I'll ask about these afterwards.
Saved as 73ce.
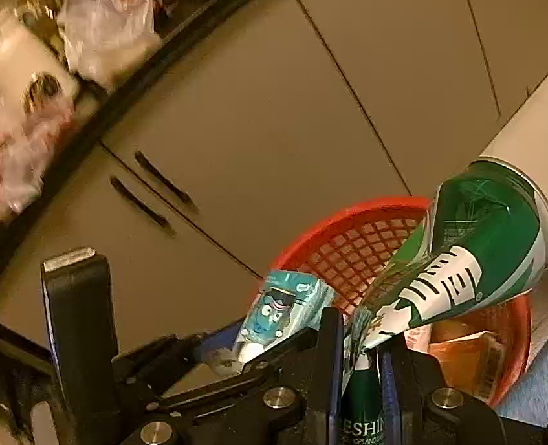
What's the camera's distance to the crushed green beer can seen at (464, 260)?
10.3 centimetres

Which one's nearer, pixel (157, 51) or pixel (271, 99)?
pixel (157, 51)

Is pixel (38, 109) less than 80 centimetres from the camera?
yes

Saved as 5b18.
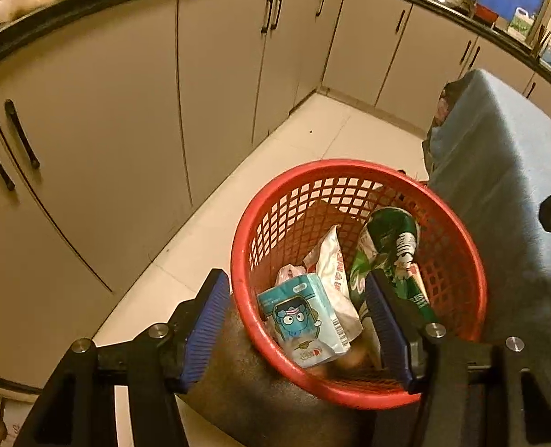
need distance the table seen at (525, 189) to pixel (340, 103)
156.4 centimetres

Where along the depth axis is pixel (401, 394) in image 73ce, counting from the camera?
7.6 centimetres

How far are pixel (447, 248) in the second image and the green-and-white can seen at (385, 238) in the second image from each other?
6.9 centimetres

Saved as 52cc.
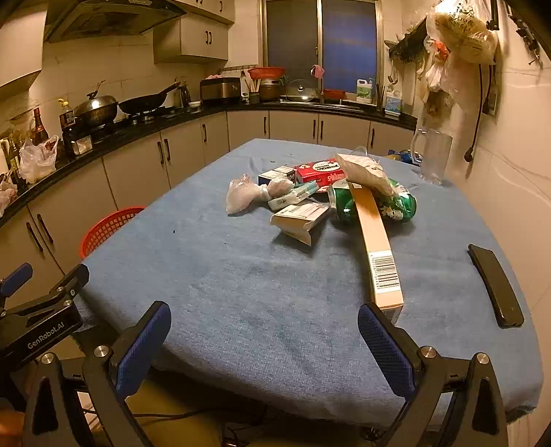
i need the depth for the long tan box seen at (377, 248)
19.1 centimetres

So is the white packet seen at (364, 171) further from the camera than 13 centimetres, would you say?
yes

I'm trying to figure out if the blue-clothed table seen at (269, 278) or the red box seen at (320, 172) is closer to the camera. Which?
the blue-clothed table

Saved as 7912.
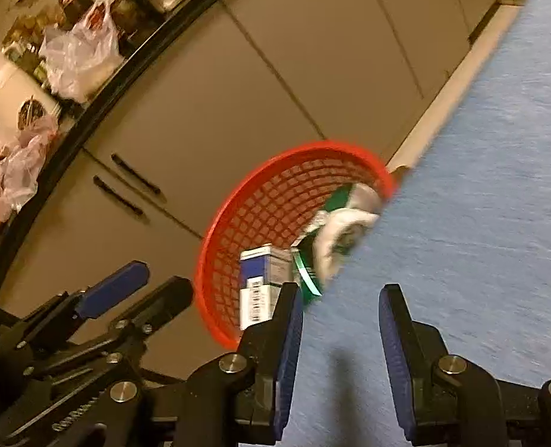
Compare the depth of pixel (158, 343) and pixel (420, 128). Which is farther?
pixel (420, 128)

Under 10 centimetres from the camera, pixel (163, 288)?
no

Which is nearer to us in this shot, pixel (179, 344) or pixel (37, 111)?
pixel (37, 111)

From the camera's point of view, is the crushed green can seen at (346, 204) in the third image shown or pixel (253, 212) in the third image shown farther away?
pixel (253, 212) in the third image shown

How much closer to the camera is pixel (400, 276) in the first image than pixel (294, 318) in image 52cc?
7.9 centimetres

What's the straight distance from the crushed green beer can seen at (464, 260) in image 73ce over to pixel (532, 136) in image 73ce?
113.2 centimetres

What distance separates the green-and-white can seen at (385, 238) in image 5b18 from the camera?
23.0 centimetres

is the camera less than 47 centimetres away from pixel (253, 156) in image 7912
no

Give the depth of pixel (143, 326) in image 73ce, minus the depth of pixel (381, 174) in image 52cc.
52.7 centimetres

